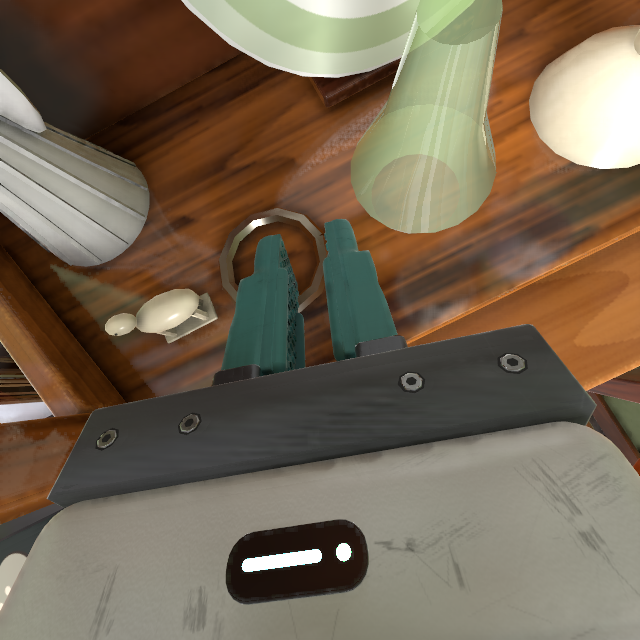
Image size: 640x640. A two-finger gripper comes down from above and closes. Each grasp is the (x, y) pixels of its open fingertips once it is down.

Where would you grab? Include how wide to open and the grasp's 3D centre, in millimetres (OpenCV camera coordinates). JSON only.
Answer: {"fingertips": [[162, 290], [188, 350]], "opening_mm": 40, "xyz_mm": [-83, 0, 194]}

